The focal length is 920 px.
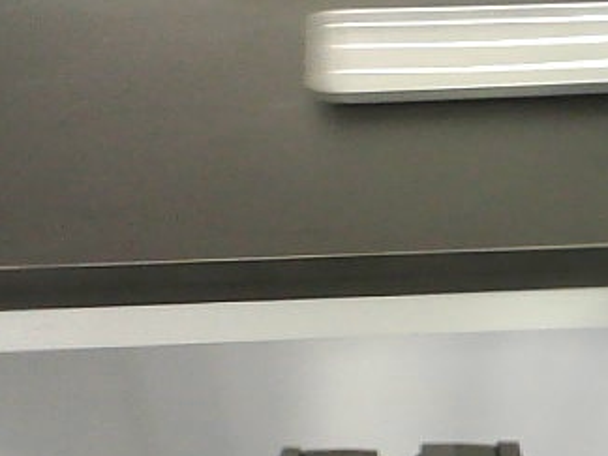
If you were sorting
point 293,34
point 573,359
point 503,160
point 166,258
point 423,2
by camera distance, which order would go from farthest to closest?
point 573,359 → point 423,2 → point 293,34 → point 503,160 → point 166,258

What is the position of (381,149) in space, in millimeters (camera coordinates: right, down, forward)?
(41, -42, 495)

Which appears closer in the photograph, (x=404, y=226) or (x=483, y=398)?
(x=404, y=226)

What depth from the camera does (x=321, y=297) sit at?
430mm

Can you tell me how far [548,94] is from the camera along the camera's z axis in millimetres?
542

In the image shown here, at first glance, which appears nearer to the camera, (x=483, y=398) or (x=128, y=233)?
(x=128, y=233)

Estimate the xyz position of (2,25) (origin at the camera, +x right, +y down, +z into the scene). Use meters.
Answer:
(-0.209, -0.141, 0.688)

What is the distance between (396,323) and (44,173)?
0.650 ft

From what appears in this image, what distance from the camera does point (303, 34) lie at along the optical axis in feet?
2.10

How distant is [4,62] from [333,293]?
31.4 cm

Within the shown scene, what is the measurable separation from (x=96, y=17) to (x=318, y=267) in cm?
35.5

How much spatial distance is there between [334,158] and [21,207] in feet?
0.51

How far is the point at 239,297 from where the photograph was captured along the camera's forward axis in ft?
1.42

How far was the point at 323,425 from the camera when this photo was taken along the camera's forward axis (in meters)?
1.09

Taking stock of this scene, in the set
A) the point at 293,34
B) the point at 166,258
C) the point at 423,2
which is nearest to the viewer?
the point at 166,258

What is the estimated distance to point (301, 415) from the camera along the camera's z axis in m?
1.08

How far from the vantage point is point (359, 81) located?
0.56m

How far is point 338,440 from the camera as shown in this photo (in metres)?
1.10

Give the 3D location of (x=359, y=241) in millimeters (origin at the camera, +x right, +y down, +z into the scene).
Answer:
(25, 6, 424)

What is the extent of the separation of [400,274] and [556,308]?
2.95 inches

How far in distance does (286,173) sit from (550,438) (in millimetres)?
741

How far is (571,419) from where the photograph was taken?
107.6 centimetres

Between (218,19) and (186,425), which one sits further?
(186,425)
